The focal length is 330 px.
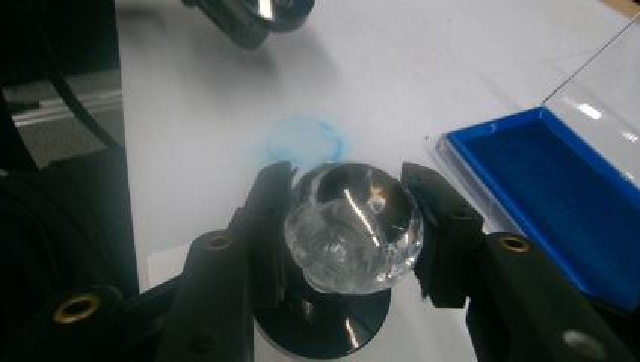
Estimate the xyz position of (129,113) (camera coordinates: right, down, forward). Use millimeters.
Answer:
(-126, -44, 217)

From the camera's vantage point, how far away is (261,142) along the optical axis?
0.211 meters

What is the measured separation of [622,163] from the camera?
224mm

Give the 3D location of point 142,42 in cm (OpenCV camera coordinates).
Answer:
(-14.2, -11.1, 26.1)

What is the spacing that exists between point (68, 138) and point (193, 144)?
104.6cm

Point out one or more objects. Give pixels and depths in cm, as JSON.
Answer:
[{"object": "stamp", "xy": [350, 227], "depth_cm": 7.9}]

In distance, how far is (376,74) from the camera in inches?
10.20

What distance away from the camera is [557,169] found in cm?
19.6

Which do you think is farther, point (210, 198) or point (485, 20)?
point (485, 20)

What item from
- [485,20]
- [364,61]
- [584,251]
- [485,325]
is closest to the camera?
[485,325]

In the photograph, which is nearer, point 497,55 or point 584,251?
point 584,251

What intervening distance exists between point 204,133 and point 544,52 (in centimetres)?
30.6

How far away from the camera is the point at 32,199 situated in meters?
0.249

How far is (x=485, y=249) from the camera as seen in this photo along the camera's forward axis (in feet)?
0.224

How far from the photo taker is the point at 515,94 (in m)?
0.258

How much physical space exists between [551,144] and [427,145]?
7.7 centimetres

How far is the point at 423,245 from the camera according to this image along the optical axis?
83 mm

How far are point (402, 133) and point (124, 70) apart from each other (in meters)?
0.209
